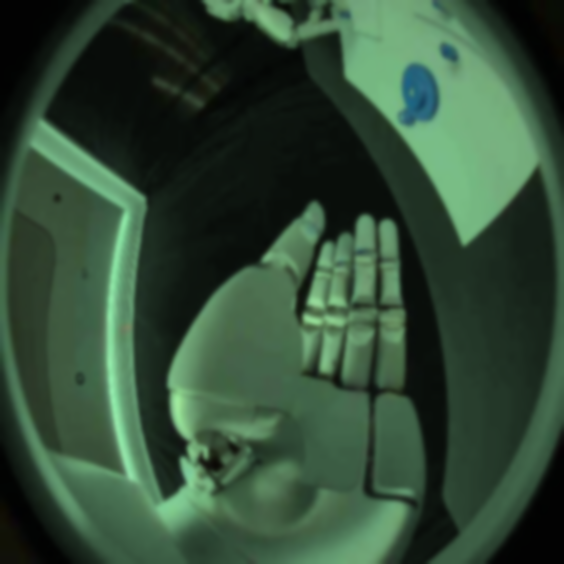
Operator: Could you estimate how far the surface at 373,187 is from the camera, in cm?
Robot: 66.1
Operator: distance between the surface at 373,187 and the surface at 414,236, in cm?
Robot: 51.9
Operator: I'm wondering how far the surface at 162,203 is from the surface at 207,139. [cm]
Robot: 68.3
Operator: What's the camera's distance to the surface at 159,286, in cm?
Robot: 110.2
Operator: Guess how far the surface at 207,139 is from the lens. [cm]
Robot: 118.4
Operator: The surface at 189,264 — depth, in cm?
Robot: 99.6
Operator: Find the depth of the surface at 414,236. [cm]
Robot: 26.6
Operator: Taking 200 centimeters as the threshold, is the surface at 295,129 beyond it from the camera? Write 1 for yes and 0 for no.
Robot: 0
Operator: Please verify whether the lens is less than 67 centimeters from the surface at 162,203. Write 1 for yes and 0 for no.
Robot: 0
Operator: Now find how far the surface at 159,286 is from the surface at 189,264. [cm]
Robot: 42.4
